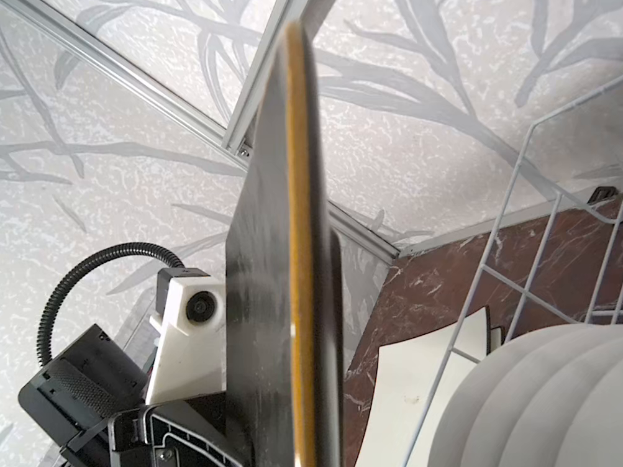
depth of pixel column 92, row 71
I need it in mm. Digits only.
794
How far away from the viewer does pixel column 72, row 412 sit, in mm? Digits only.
287
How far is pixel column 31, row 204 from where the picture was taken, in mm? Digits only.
719
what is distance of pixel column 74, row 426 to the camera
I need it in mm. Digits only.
290
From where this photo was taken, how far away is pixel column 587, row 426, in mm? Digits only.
162
